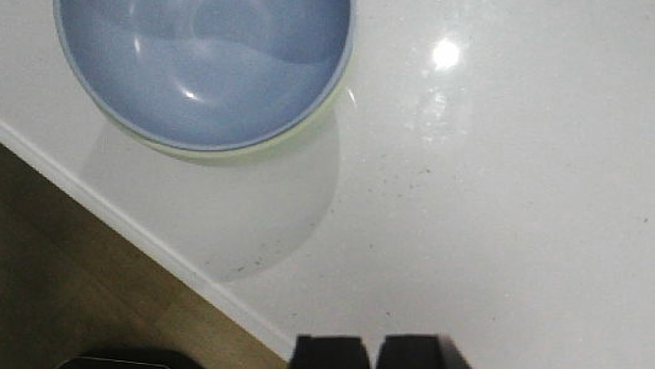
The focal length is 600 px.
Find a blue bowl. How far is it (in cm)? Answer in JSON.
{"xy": [203, 37], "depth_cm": 33.7}
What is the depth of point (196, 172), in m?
0.332
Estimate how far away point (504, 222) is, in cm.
32.5
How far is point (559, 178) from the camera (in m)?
0.333
